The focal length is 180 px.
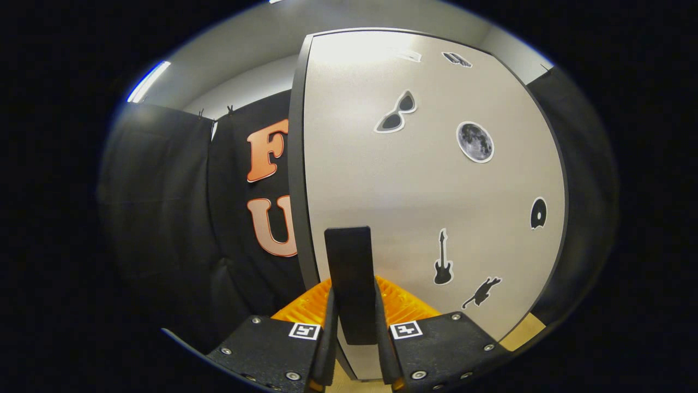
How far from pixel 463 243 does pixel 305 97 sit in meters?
0.228

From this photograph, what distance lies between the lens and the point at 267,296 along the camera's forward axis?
0.751 meters

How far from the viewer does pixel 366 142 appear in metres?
0.148

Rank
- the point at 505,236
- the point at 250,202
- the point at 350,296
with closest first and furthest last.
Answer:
the point at 350,296
the point at 505,236
the point at 250,202

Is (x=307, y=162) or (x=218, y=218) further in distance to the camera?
(x=218, y=218)

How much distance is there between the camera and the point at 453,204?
13.9cm

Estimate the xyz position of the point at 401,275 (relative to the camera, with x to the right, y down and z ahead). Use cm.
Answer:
(4.2, 7.4, 14.6)

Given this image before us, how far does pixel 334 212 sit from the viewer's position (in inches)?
5.98

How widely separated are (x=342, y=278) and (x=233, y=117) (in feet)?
3.903

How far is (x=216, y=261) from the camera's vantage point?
673mm

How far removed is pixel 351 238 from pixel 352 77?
184 millimetres

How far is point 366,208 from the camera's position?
0.489ft

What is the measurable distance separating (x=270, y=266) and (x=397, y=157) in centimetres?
81.4

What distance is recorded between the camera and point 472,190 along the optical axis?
136mm

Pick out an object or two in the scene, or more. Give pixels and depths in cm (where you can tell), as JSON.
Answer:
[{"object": "shoe cabinet door", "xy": [425, 180], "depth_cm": 14.2}, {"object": "black upright handle", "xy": [349, 256], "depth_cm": 11.3}, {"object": "strip light", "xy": [149, 81]}]

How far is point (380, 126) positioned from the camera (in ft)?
0.477

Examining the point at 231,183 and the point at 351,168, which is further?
the point at 231,183

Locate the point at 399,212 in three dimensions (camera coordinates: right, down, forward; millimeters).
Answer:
(38, 8, 146)
